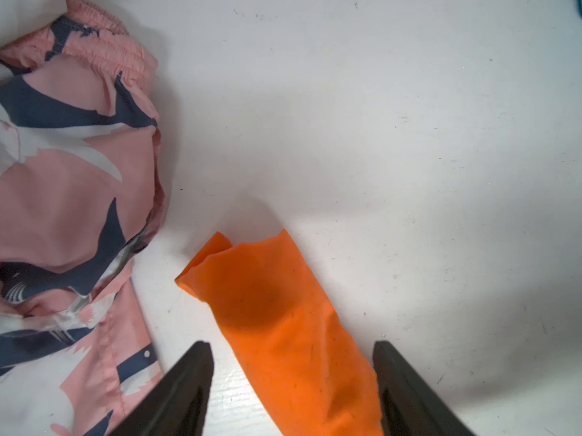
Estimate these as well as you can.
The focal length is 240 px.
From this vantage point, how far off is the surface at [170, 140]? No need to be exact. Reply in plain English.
191mm, roughly.
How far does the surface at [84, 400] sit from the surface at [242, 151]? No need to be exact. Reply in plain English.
My estimate is 194mm.
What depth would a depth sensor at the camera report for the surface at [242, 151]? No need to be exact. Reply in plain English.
It's about 199mm away.
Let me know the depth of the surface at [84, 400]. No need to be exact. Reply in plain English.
Somewhere near 165mm.
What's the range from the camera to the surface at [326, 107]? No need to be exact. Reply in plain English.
211mm from the camera.
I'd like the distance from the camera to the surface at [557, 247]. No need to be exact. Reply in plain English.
243mm from the camera.
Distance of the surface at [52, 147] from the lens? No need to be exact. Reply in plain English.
133mm from the camera.
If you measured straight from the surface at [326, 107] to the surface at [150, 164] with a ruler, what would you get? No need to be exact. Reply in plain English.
About 145mm, straight-line.
